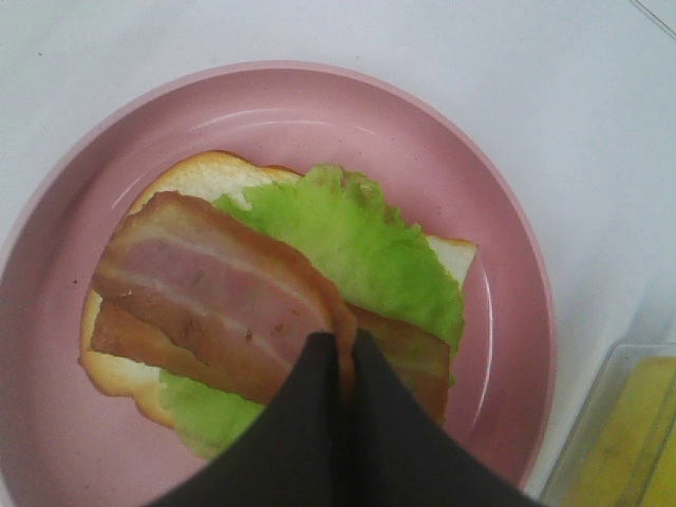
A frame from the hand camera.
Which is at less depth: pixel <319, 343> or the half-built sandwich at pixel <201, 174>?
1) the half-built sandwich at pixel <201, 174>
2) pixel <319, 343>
2) pixel <319, 343>
